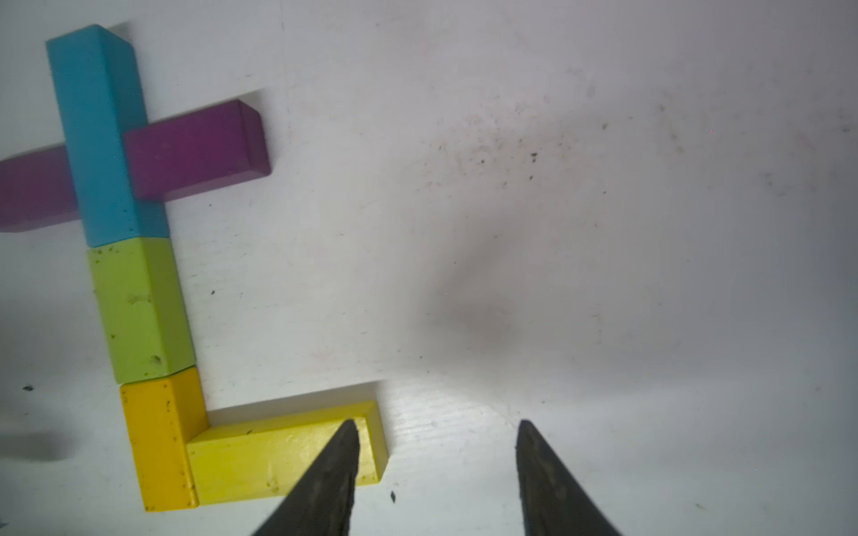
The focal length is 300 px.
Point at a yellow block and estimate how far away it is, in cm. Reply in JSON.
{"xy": [162, 404], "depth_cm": 14.1}
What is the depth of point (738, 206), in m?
0.12
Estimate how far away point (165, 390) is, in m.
0.14
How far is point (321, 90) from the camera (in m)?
0.14
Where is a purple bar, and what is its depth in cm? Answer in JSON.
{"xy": [201, 151], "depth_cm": 13.2}
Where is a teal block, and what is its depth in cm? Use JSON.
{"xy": [94, 62], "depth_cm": 13.6}
